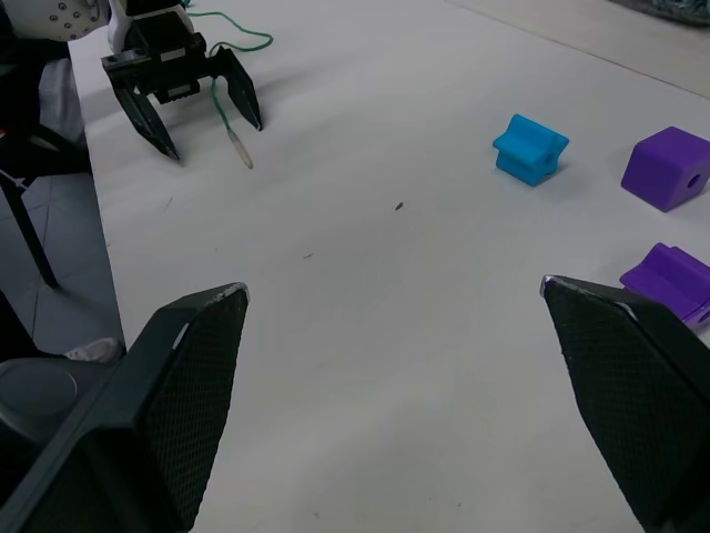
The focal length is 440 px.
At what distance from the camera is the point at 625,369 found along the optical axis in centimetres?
7.3

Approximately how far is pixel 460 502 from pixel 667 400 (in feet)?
0.307

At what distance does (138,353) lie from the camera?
6.4cm

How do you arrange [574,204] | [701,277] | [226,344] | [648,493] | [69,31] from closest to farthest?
[648,493], [226,344], [701,277], [574,204], [69,31]

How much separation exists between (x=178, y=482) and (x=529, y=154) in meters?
0.237

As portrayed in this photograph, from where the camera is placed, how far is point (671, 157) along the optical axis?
0.717 feet

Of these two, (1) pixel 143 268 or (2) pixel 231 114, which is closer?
(1) pixel 143 268

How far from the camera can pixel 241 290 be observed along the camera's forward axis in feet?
0.337

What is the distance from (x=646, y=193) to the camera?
23.6 centimetres

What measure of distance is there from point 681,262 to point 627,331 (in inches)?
5.29

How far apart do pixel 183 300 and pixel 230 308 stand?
0.011 m

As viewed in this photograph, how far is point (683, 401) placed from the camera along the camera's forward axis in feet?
0.199

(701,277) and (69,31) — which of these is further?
(69,31)

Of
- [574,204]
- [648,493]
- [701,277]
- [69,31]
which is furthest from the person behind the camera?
[69,31]

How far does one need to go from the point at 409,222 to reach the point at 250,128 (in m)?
0.172

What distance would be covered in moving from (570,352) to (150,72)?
1.092ft

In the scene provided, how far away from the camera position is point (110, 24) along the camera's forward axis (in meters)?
0.312

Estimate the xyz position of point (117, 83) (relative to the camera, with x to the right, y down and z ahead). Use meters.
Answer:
(-0.170, -0.128, 0.308)

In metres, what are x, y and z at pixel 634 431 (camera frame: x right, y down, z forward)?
(0.046, 0.028, 0.071)

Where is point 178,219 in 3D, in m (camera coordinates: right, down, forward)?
(-0.115, -0.029, 0.283)

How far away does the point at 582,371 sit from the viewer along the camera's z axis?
3.43 inches

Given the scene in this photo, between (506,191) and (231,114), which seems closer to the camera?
(506,191)

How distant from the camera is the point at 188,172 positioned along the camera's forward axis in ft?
1.041
